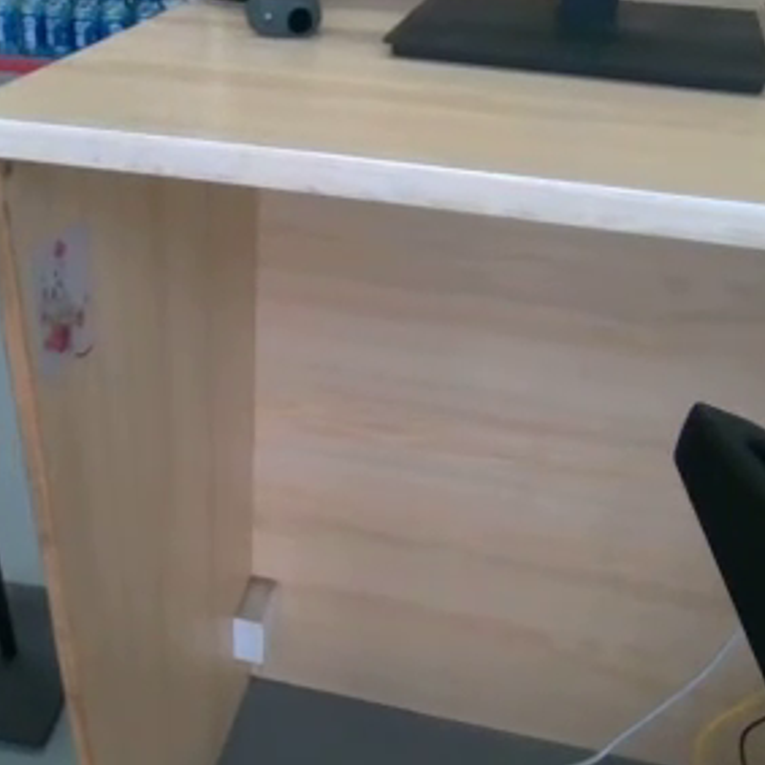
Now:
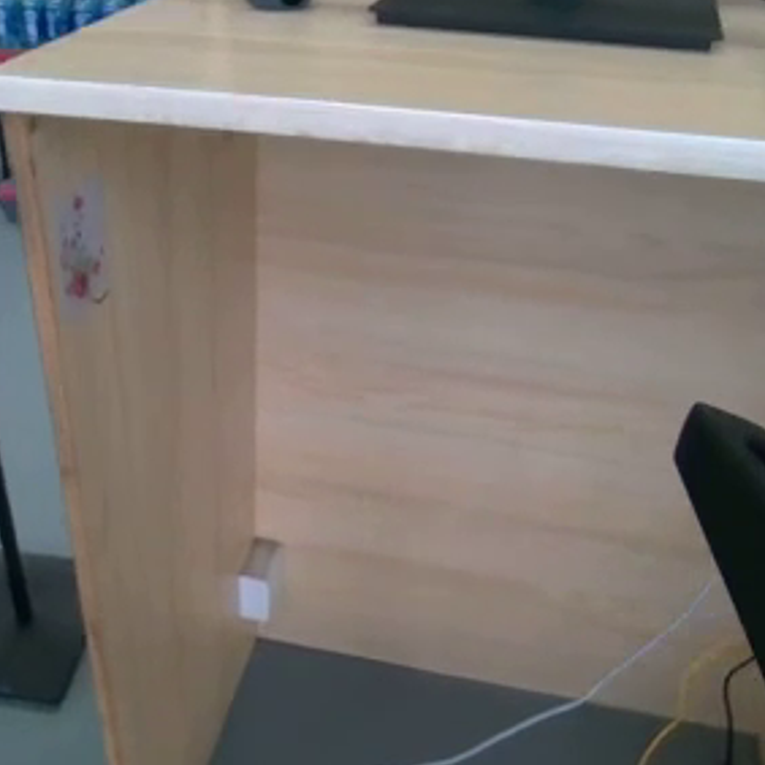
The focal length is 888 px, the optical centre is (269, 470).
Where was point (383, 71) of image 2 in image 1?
[398, 116]
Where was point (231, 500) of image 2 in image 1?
[227, 542]
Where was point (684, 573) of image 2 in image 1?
[702, 625]
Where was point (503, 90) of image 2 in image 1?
[534, 143]
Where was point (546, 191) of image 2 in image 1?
[565, 227]
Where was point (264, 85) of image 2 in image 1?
[264, 131]
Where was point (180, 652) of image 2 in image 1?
[170, 706]
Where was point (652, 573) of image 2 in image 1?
[668, 624]
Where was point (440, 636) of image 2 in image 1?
[444, 681]
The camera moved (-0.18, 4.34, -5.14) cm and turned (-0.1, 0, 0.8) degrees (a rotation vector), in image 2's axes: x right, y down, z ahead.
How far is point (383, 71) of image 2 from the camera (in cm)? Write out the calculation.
In image 1: (398, 116)
Lens distortion: small
With the camera's turn undone = (398, 116) rotated by (0.1, 0, -0.8) degrees = (393, 112)
Parallax in y = 112 - 71 = 41 px
Pixels from centre = 112 - 470 = -358 px
Depth = (focal length * move down - pixels from centre * move ahead) / parallax = (888 * 4.34 - (-358) * (-5.14)) / 41 = (3853.92 - 1840.12) / 41 = 2013.8 / 41 = 49.1 cm
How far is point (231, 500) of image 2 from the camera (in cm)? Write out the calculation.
In image 1: (227, 542)
Lens distortion: small
With the camera's turn undone = (227, 542) rotated by (0.1, 0, -0.8) degrees = (228, 541)
Parallax in y = 541 - 500 = 41 px
Pixels from centre = 541 - 470 = 71 px
Depth = (focal length * move down - pixels from centre * move ahead) / parallax = (888 * 4.34 - 71 * (-5.14)) / 41 = (3853.92 - (-364.94)) / 41 = 4218.86 / 41 = 102.9 cm
